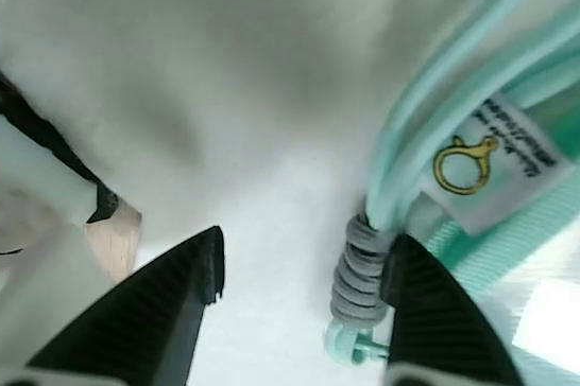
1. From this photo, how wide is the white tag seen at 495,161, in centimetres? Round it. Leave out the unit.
3
